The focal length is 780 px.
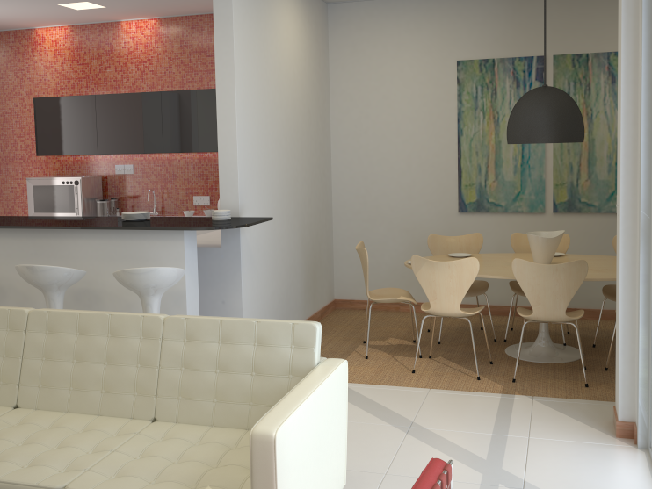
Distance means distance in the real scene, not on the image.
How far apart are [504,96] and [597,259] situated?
191 centimetres

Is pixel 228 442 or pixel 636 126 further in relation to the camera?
pixel 636 126

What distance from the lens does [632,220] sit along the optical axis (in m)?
4.43

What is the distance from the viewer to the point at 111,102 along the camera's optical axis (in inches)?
330

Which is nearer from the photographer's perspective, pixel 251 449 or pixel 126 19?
pixel 251 449

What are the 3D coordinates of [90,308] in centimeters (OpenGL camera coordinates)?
(-169, -46, -555)

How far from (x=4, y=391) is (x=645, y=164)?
11.7ft

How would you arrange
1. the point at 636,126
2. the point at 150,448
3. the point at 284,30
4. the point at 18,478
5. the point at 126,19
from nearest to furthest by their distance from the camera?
the point at 18,478 → the point at 150,448 → the point at 636,126 → the point at 284,30 → the point at 126,19

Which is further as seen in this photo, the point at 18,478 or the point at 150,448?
the point at 150,448

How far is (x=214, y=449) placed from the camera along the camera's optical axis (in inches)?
133

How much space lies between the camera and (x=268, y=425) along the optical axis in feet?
9.19

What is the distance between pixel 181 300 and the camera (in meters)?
5.33

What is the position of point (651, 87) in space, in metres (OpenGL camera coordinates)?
(1.74, 0.84, -4.16)

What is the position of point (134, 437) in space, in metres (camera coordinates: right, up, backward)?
(-0.86, -0.87, -3.51)

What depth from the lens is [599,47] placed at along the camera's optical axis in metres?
7.24

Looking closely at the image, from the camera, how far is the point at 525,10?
24.2 ft

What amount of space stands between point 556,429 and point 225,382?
2.20 metres

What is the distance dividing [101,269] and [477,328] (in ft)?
11.7

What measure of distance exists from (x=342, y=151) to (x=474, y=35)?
5.74 ft

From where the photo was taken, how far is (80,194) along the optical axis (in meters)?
8.50

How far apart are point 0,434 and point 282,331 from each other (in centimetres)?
139

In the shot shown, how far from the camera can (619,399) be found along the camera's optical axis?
15.0 feet

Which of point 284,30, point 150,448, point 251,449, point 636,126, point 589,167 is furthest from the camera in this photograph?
point 589,167
